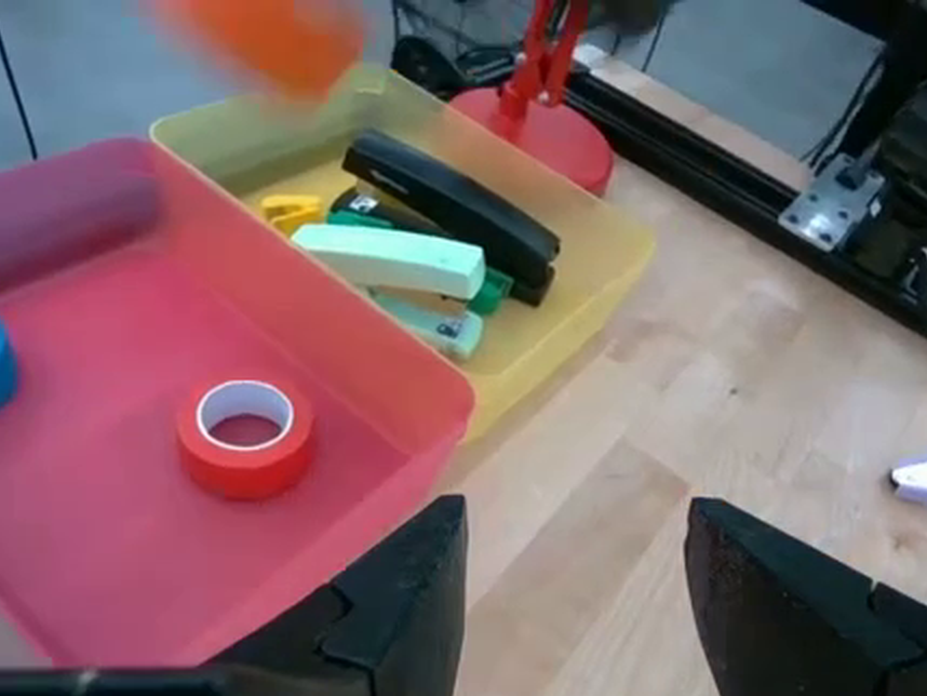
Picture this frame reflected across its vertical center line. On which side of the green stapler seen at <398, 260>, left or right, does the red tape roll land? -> Right.
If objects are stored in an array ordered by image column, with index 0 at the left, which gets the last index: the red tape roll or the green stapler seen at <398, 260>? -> The green stapler.
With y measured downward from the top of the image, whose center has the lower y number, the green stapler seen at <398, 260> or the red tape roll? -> The green stapler.
